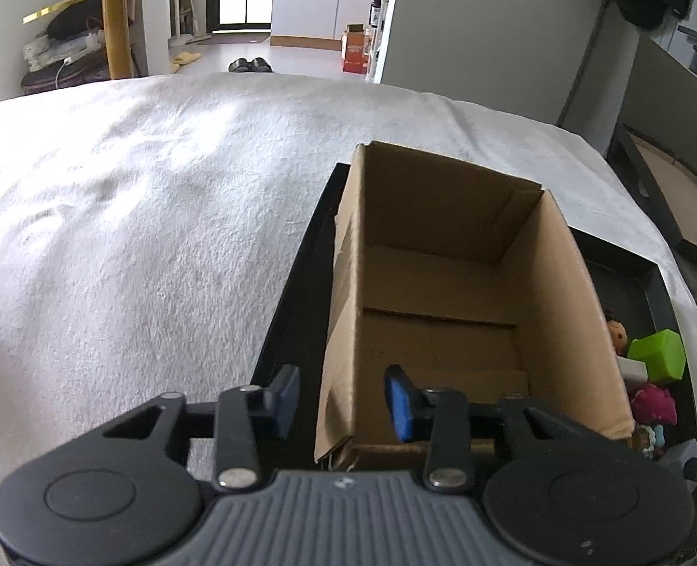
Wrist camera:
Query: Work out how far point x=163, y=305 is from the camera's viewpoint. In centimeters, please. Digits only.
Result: 25.1
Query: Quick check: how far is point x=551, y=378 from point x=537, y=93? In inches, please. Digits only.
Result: 68.4
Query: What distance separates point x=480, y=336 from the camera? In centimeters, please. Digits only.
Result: 26.1
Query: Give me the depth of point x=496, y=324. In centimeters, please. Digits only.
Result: 26.7
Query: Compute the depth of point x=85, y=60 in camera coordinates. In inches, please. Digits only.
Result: 36.1
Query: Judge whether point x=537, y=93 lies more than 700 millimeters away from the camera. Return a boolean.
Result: true
